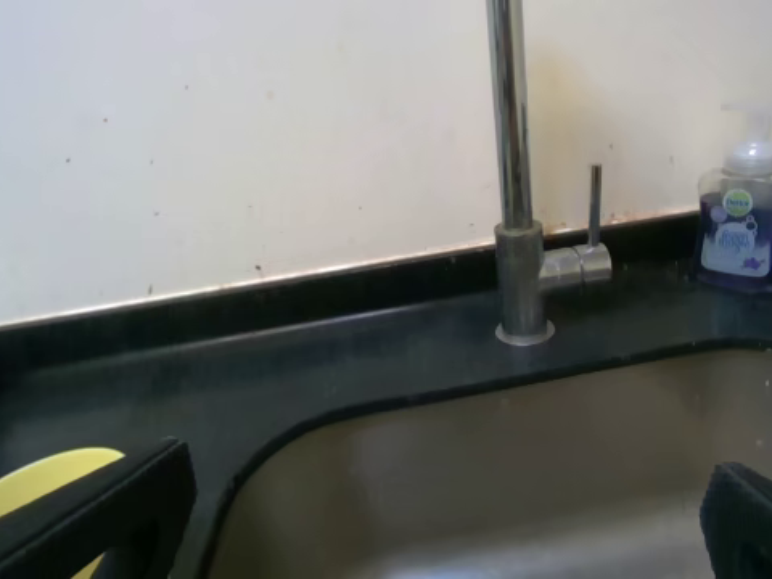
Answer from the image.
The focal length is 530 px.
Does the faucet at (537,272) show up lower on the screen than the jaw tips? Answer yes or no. no
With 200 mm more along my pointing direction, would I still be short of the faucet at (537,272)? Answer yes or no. yes
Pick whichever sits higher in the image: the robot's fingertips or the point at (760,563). the robot's fingertips
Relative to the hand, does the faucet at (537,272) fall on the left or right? right
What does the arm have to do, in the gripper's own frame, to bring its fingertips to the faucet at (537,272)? right 66 mm, then down 111 mm, then forward 309 mm
